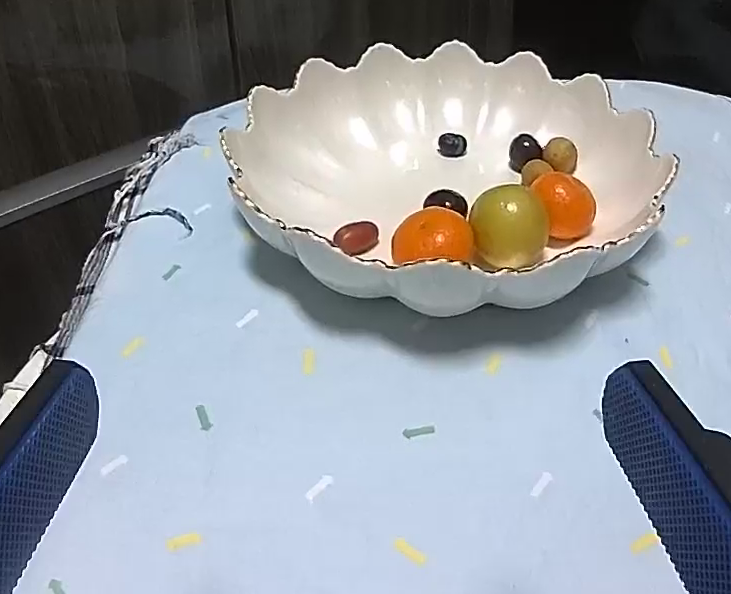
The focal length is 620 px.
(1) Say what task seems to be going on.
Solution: Picking or placing fruit in a bowl
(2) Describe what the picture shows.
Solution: A white bowl with a scalloped, gold-trimmed rim holds orange, green, dark and reddish fruits on a light blue patterned cloth, with two blue and black gripper fingers in the foreground.
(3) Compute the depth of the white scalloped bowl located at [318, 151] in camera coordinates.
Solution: 44 centimetres
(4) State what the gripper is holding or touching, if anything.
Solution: Nothing; the gripper is open and empty
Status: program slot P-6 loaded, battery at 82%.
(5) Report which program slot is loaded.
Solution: The loaded program slot is P-6.
